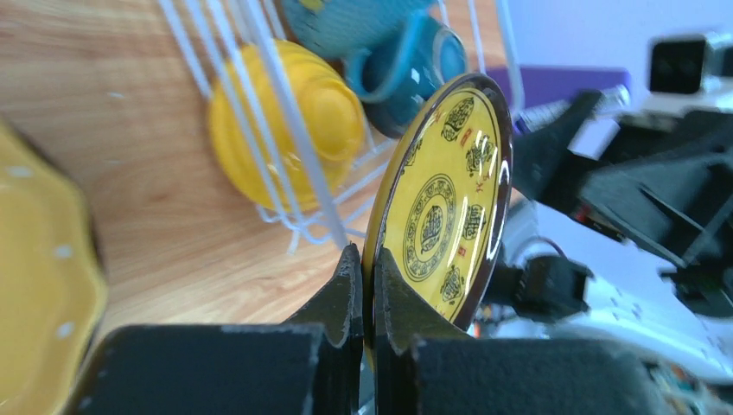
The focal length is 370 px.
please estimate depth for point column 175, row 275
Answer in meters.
Approximately 0.247 m
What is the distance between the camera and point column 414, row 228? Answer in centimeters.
Approximately 17.8 cm
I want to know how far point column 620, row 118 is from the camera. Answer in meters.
Approximately 0.296 m
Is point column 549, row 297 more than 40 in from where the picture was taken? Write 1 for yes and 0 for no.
0
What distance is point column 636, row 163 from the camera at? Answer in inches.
Approximately 7.9 in
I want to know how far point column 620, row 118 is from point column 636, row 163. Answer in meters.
Approximately 0.119 m
